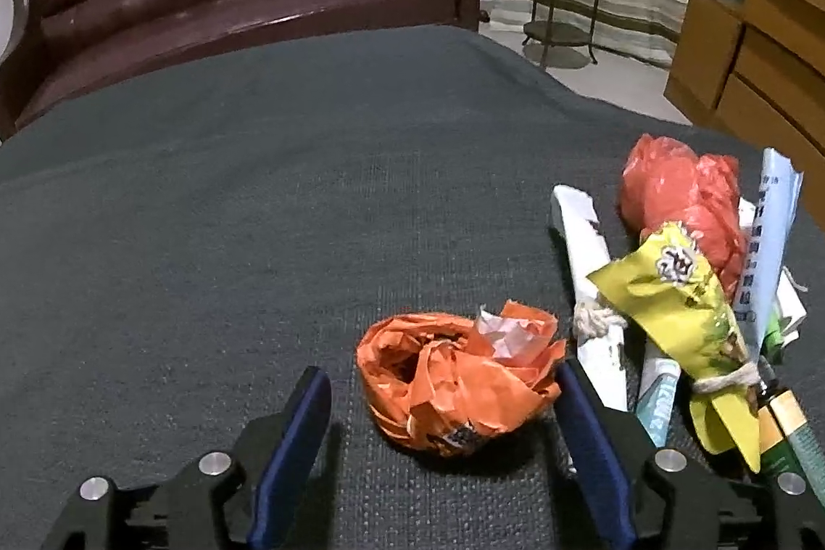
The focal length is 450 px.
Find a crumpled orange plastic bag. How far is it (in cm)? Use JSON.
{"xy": [456, 385], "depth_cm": 10.3}
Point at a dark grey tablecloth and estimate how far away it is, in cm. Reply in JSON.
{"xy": [144, 247], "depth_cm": 17.8}
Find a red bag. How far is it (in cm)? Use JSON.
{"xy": [681, 204], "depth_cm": 15.2}
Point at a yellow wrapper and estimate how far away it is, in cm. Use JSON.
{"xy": [681, 298], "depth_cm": 12.5}
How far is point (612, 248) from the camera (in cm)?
18.7
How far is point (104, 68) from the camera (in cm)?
105.0
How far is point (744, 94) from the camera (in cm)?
108.2
